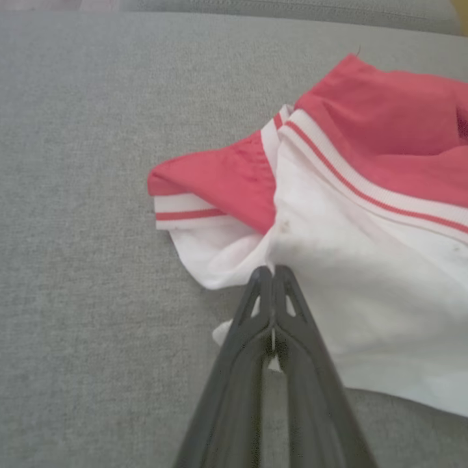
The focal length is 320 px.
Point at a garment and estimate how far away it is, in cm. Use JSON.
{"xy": [376, 285], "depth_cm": 11.3}
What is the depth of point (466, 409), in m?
0.12
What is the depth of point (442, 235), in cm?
12.3
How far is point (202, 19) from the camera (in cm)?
29.3
